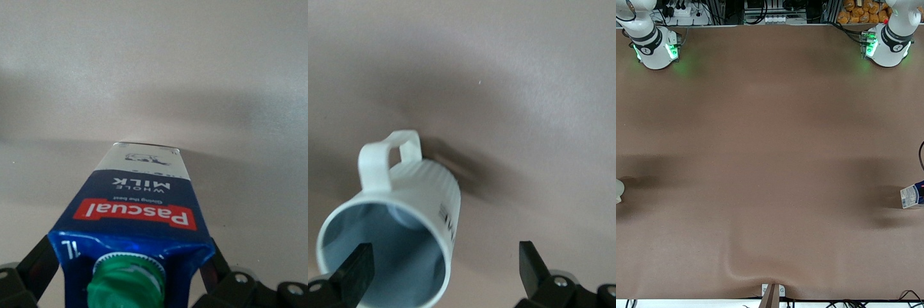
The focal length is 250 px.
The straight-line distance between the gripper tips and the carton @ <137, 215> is 0.05m.
